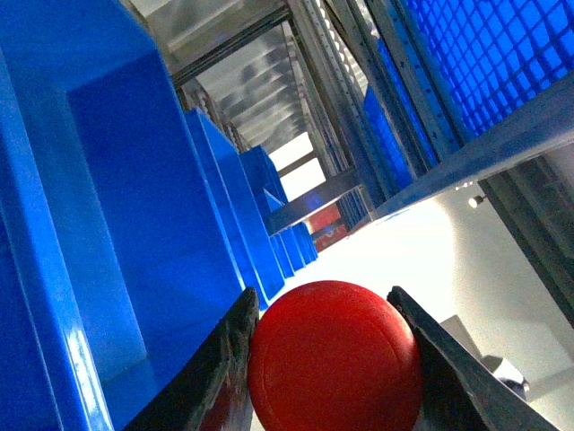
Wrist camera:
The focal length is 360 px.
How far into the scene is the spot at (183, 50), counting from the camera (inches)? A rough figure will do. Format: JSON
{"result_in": 41}

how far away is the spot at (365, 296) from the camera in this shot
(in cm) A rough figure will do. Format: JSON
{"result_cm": 8}

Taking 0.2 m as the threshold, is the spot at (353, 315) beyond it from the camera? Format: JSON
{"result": false}

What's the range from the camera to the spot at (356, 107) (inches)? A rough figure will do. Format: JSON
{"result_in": 37}

